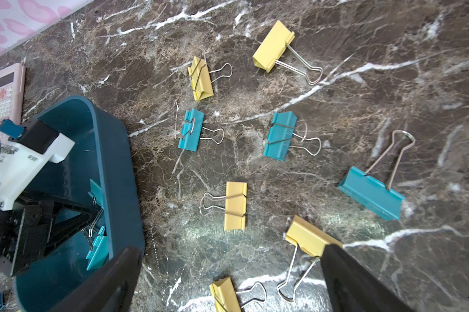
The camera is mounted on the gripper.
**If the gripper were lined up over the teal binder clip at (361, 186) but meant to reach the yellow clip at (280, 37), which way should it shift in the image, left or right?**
left

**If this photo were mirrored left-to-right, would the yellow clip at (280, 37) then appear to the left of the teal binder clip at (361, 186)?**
no

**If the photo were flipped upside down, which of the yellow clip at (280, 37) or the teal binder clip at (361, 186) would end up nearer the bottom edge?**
the yellow clip

